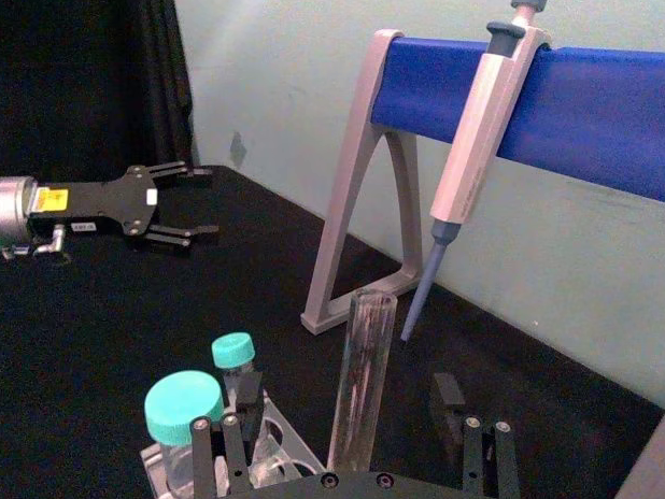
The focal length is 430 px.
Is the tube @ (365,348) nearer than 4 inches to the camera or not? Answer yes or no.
no
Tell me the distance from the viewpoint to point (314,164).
25.8 inches
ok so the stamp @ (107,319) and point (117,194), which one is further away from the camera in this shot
No stamp in view, so I can't say.
